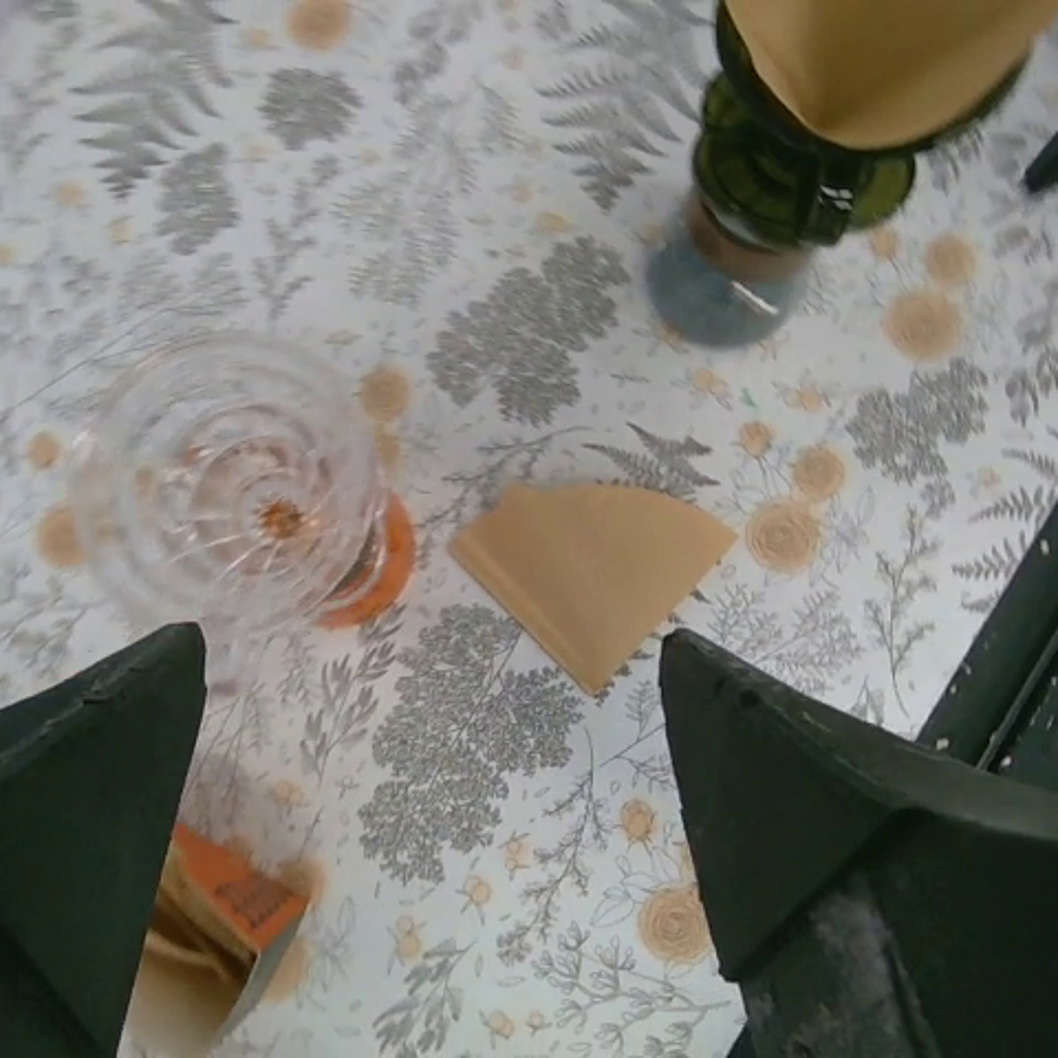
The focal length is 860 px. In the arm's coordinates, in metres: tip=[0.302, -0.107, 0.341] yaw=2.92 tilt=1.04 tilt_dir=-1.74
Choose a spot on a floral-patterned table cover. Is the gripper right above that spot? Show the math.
Floral-patterned table cover: at (426, 188)
Going straight down, the gripper lands at: (484, 675)
Error right in the image ≈ -0.037 m
Error up in the image ≈ 0.291 m
Image right, in the arm's axes = (cos(yaw), sin(yaw)) = (cos(2.92), sin(2.92)) = (-0.976, 0.220)
Image up, in the arm's axes = (-sin(yaw), cos(yaw)) = (-0.220, -0.976)
Move = error right * image right + error up * image up = -0.037 * (-0.976, 0.220) + 0.291 * (-0.220, -0.976) = (-0.028, -0.292) m
New position = tip + move = (0.302, -0.107) + (-0.028, -0.292) = (0.274, -0.399) m
Distance to move = sqrt((-0.028)^2 + (-0.292)^2) = 0.293 m
Lined up (within 0.02 m)? 0.293 >= 0.02, so no
